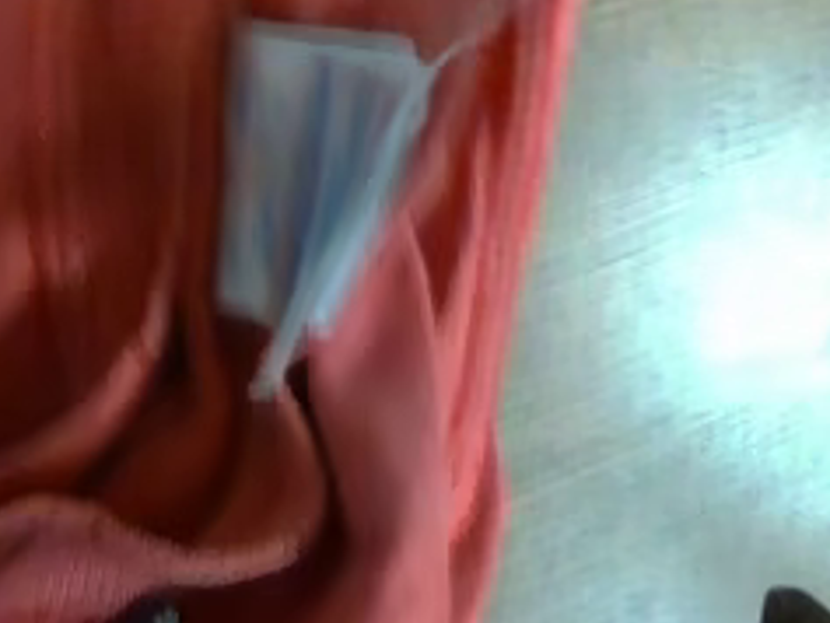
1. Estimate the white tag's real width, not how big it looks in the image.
Around 2.3 cm across.
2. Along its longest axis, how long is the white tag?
It comes to about 4.6 cm.
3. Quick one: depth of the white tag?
15.5 cm from the camera.
